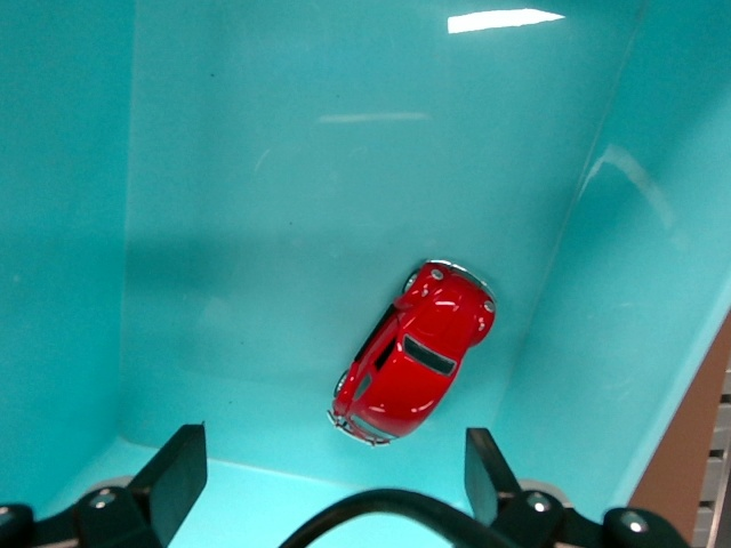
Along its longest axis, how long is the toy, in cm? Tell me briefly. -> 11.4 cm or so.
